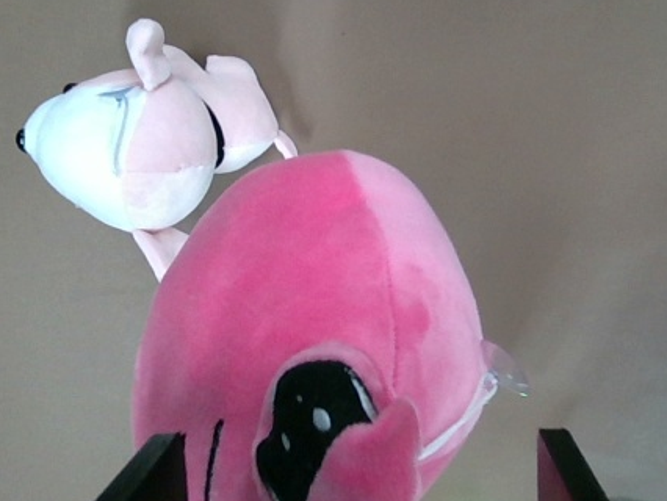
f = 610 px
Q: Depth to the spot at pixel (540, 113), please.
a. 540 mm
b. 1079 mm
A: a
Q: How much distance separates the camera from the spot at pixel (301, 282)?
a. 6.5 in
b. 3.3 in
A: a
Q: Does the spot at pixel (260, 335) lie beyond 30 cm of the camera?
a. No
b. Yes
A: a
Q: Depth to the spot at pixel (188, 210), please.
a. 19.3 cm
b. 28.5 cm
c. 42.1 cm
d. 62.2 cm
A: c
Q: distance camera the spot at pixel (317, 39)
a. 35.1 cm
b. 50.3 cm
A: b
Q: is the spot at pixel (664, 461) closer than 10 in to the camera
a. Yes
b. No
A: b
